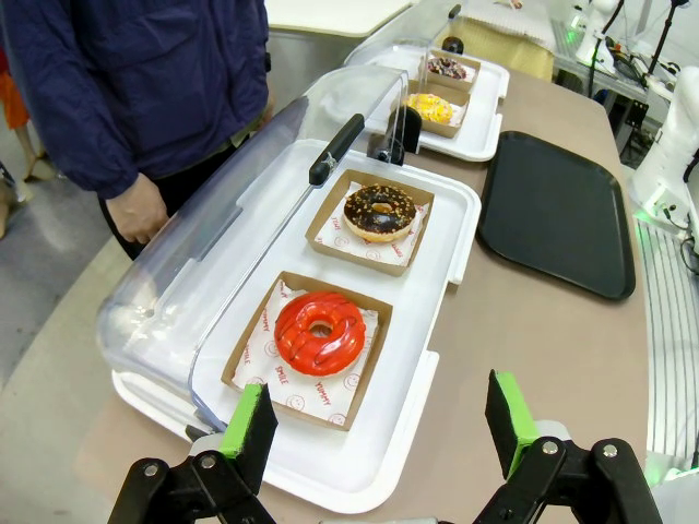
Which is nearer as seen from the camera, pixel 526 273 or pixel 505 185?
pixel 526 273

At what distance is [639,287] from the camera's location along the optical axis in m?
0.490

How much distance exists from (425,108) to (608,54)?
1.621 metres

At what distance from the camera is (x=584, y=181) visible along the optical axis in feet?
2.081

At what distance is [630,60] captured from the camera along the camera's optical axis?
1598 mm

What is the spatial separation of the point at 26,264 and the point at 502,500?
6.979 ft

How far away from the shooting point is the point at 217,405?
0.362 metres

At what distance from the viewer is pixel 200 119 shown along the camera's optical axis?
564mm

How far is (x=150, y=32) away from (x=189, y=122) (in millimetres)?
164

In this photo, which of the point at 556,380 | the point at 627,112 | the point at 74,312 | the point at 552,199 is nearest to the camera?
the point at 556,380

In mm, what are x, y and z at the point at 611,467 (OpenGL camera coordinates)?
(67, -51, -76)

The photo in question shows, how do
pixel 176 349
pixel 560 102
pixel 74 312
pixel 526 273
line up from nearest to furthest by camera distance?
pixel 176 349 < pixel 526 273 < pixel 560 102 < pixel 74 312

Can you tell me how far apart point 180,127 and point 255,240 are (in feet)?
1.325

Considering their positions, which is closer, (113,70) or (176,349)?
(176,349)

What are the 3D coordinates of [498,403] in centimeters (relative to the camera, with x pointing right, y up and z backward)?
(5.0, -4.5, -12.1)

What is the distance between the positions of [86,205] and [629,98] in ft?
9.164

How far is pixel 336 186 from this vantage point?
53.3 centimetres

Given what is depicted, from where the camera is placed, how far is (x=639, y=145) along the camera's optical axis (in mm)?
2246

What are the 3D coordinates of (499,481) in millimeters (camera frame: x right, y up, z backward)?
(148, -211, -332)

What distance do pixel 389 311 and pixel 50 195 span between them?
224.2 cm

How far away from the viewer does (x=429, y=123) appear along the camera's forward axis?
65.5 cm

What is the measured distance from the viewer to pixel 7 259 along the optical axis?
1.482 m
